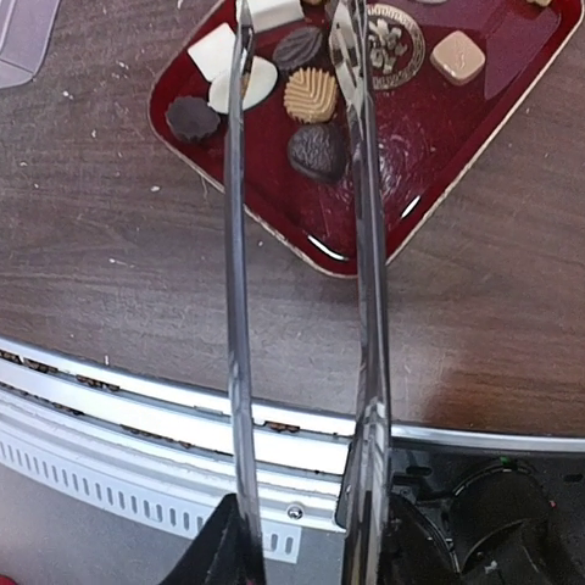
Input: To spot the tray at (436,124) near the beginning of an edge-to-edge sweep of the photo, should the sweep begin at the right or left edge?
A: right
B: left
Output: A
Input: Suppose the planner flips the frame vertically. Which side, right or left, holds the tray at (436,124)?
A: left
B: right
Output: B
